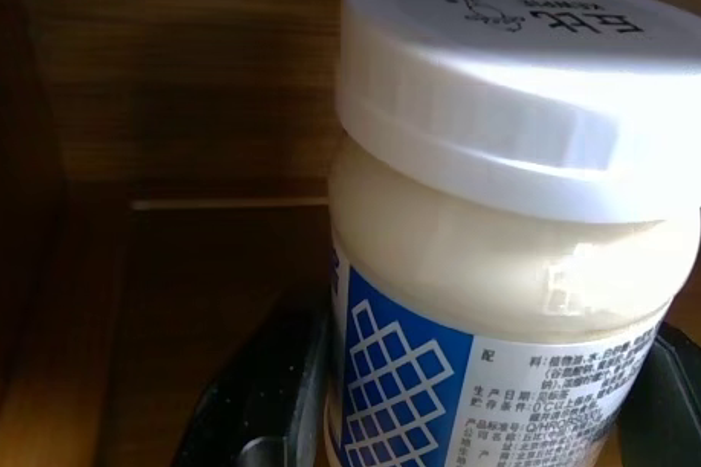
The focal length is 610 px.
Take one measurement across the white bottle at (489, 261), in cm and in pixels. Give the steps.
Real size ≈ 4.5 cm
Edges: (334, 250), (686, 275)
Size in the image = √((686 − 334)² + (275 − 250)²) = 353 px
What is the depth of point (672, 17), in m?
0.085
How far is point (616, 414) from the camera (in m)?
0.091
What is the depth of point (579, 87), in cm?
5.8
